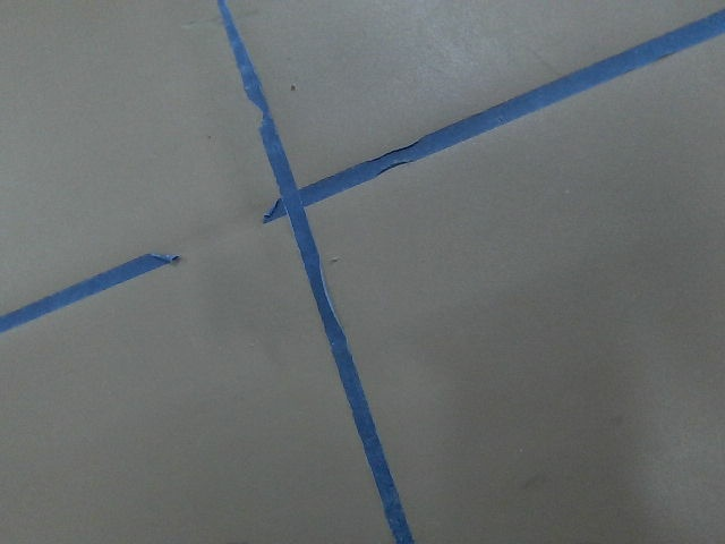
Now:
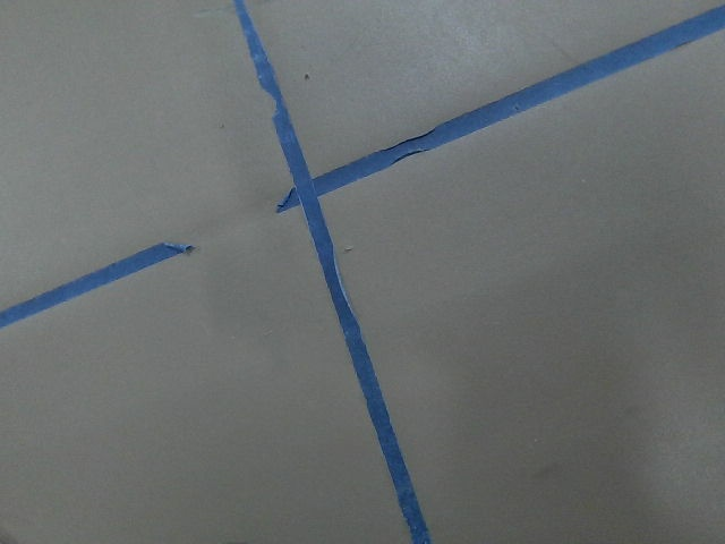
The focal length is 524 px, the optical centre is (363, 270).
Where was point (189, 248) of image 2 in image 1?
[176, 259]
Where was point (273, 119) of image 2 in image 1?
[260, 130]
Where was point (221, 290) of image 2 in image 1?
[207, 301]
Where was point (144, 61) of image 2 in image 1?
[131, 72]
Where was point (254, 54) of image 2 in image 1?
[241, 66]
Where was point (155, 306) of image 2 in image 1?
[142, 317]
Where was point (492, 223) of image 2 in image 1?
[477, 234]
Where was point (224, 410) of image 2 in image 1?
[210, 422]
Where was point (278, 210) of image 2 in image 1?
[264, 220]
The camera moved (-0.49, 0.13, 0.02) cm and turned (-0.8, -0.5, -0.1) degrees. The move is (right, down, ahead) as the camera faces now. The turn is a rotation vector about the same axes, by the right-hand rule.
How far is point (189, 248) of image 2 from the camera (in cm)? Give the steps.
In image 1: (176, 259)
Lens distortion: small
With the camera's turn undone = (176, 259) rotated by (0.8, 0.5, 0.1) degrees = (181, 251)
Parallax in x = 181 - 189 = -8 px, too small to triangulate
Depth ≈ 29.6 cm
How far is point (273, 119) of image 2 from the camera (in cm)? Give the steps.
In image 1: (260, 130)
Lens distortion: small
With the camera's turn undone = (260, 130) rotated by (0.8, 0.5, 0.1) degrees = (265, 122)
Parallax in x = 265 - 273 = -8 px, too small to triangulate
Depth ≈ 28.4 cm
